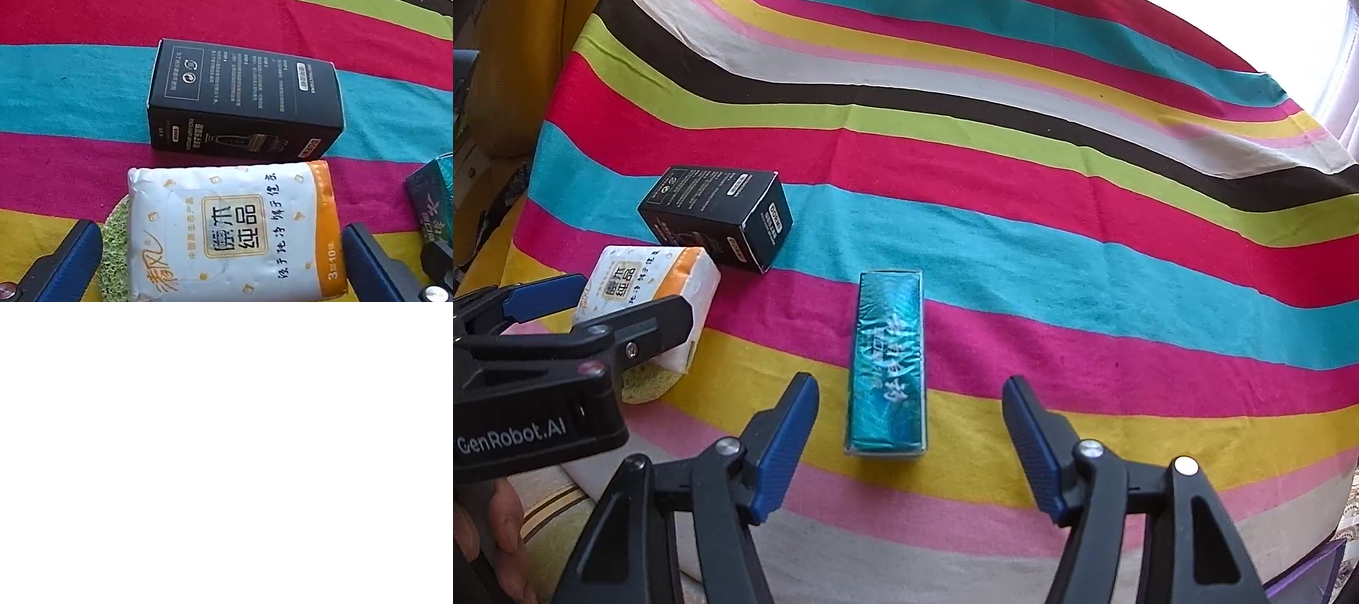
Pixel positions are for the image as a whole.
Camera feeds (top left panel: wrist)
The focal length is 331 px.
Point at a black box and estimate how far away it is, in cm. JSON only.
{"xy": [244, 96], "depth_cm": 13.3}
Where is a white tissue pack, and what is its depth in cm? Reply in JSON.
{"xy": [234, 238], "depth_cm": 10.0}
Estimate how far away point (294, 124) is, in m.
0.132
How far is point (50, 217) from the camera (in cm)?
13.6
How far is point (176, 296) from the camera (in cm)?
9.1
